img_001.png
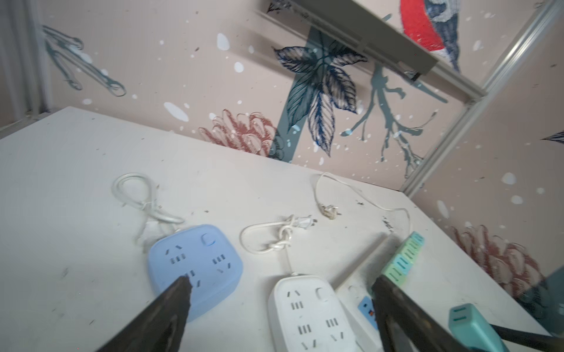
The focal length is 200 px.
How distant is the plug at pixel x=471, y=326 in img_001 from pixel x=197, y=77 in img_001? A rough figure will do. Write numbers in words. Twenty-four inches
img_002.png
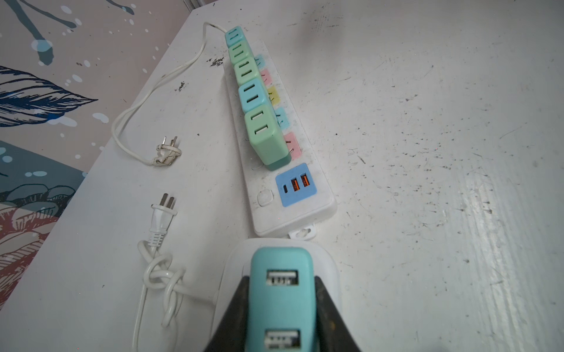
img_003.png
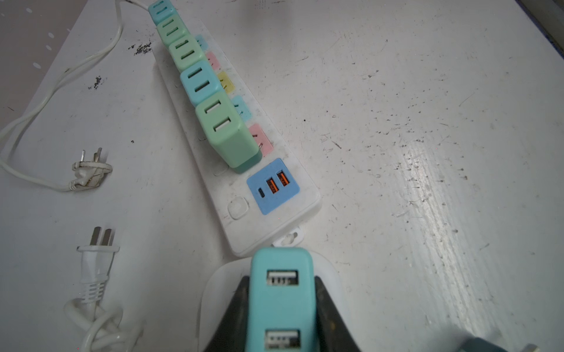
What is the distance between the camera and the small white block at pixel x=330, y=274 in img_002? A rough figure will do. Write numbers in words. Six inches
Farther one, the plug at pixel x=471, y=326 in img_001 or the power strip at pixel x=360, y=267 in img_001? The power strip
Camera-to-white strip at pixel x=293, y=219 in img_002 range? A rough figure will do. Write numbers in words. Seven inches
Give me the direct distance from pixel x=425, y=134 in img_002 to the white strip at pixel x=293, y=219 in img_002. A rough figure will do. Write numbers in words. Six inches
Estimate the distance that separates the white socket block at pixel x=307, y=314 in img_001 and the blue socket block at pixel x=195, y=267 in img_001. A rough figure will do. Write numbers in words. Six inches
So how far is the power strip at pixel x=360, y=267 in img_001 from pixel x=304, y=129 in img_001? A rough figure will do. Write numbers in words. Sixteen inches
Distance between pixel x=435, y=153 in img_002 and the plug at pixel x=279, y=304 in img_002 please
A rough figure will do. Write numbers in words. Eight inches
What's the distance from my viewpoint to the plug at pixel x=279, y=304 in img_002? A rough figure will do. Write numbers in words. Three inches
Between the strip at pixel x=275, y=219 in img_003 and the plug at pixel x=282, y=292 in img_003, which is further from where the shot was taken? The strip
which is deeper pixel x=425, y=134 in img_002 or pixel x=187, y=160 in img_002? Pixel x=187, y=160 in img_002
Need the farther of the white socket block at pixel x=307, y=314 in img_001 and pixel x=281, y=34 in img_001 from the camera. Pixel x=281, y=34 in img_001
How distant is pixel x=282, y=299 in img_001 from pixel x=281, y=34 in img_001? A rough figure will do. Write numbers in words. Twenty-one inches
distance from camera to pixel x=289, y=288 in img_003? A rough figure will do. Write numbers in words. Three inches
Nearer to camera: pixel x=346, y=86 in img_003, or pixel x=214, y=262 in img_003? Pixel x=214, y=262 in img_003
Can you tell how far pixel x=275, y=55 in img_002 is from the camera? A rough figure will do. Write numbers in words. Fourteen inches
